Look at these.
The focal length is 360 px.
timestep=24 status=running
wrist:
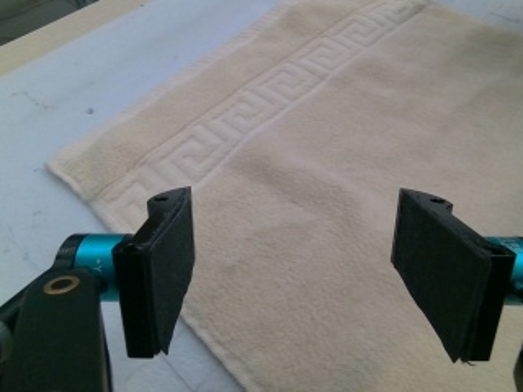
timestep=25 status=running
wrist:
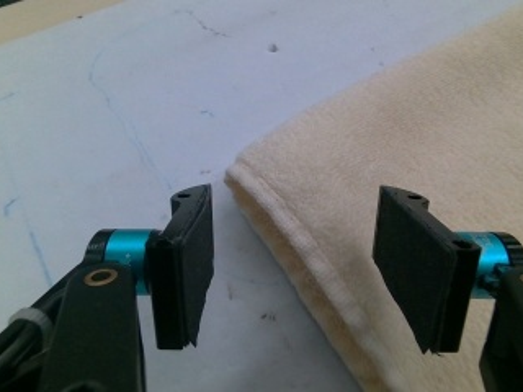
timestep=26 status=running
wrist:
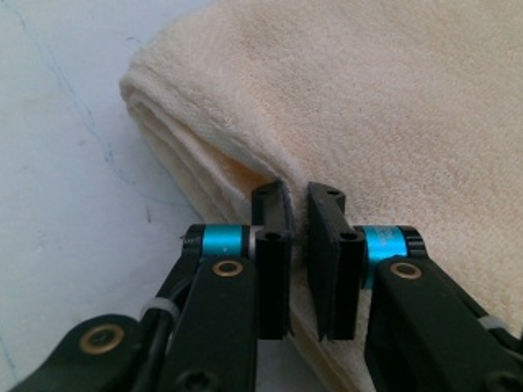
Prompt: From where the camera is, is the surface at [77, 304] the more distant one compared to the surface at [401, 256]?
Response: Yes.

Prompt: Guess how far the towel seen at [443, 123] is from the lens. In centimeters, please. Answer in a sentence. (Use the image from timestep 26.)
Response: The z-distance from the camera to the towel seen at [443, 123] is 13.9cm.

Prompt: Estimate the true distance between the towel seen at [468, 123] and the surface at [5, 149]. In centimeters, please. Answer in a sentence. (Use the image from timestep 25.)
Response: The towel seen at [468, 123] and the surface at [5, 149] sit about 21.6cm from each other.

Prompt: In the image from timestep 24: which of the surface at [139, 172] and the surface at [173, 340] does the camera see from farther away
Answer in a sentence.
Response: When the surface at [139, 172] and the surface at [173, 340] are compared by camera distance, the farther is the surface at [139, 172].

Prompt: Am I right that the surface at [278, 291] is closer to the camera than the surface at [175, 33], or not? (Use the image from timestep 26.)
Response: Yes.

